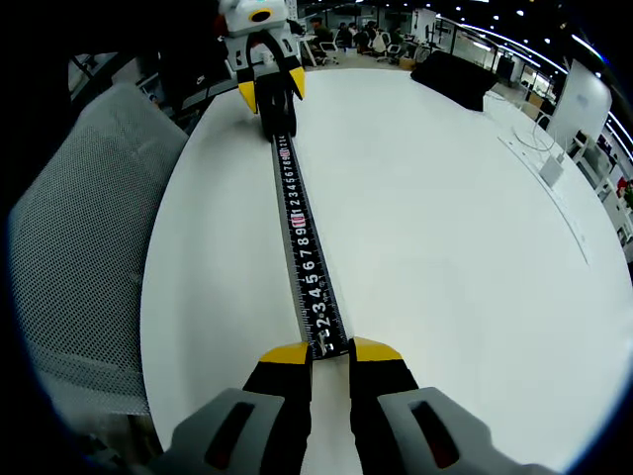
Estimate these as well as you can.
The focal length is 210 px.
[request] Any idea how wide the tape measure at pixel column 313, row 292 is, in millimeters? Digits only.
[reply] 26
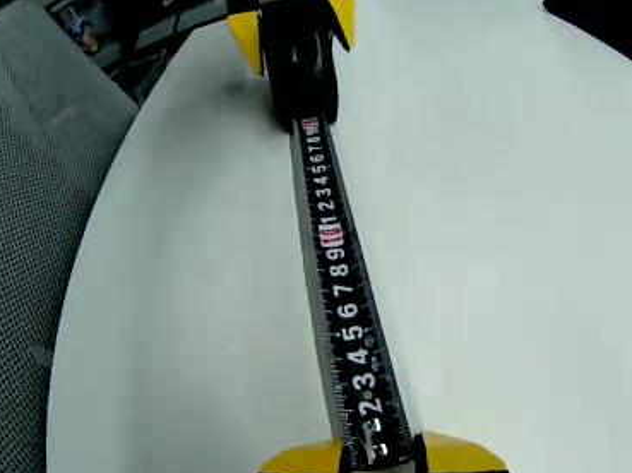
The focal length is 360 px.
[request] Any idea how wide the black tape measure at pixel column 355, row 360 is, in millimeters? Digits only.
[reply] 24
